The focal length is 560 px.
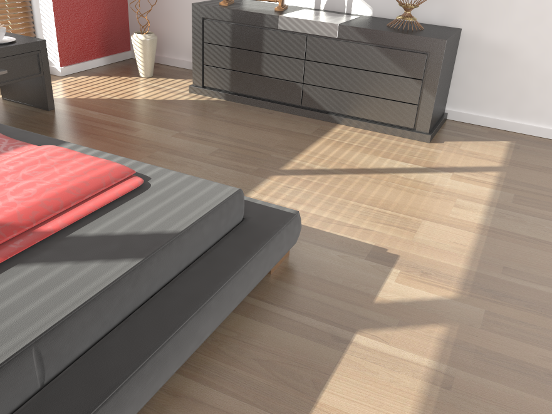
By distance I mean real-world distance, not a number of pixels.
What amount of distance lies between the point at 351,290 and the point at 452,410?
22.5 inches

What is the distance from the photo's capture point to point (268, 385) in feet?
5.04

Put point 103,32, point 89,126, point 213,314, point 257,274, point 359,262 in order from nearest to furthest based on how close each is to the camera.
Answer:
1. point 213,314
2. point 257,274
3. point 359,262
4. point 89,126
5. point 103,32

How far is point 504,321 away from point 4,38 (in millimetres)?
3034

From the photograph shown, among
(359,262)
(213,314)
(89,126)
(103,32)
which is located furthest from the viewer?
(103,32)

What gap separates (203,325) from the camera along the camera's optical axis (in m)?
1.55

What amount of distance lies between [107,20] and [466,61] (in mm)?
2779

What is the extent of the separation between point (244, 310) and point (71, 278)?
61 cm

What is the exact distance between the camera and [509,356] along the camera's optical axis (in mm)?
1697

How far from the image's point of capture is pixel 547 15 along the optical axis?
3.33 metres

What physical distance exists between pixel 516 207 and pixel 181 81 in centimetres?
265

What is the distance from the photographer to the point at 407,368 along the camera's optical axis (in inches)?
63.9

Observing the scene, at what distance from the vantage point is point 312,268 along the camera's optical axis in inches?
81.5

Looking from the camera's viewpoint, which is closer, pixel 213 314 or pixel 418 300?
pixel 213 314

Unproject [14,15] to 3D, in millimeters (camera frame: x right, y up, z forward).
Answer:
(-1820, 1331, 3926)

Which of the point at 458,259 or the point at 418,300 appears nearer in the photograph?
the point at 418,300

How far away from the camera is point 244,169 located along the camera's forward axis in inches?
112

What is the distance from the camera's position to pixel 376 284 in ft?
6.56

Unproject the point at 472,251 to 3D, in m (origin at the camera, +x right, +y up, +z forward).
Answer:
(0.80, -0.18, 2.25)

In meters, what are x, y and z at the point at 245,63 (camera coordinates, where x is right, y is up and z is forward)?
(-0.20, 0.96, 3.74)

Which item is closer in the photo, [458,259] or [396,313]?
[396,313]

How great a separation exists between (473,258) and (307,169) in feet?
3.35

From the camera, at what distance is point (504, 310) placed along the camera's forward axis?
1901 mm
